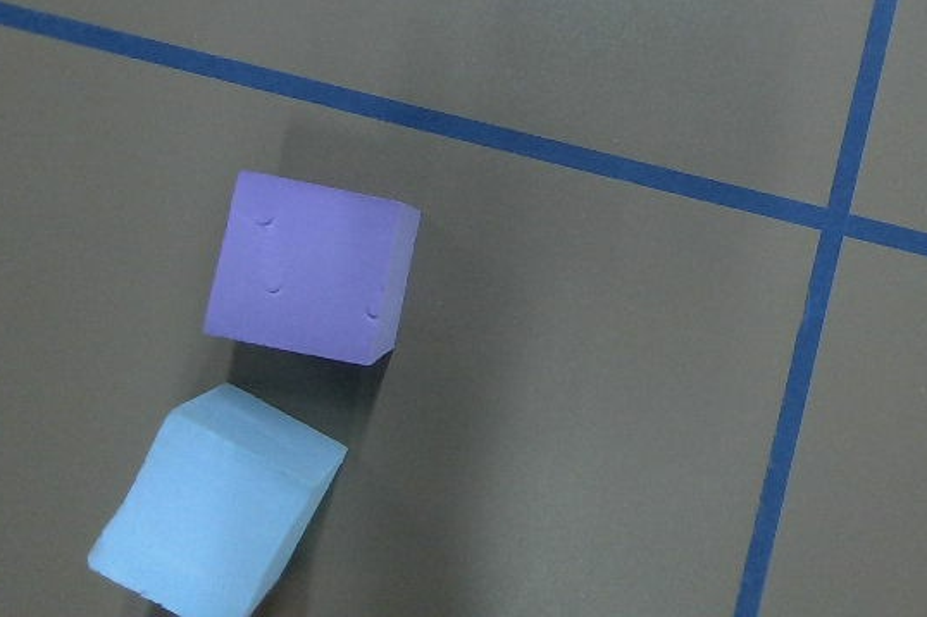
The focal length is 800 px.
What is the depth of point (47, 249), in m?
0.34
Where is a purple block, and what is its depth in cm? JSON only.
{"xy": [312, 290], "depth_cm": 28.6}
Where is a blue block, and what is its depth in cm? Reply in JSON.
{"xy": [217, 504], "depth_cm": 27.6}
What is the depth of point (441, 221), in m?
0.35
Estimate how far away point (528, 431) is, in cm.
34.4
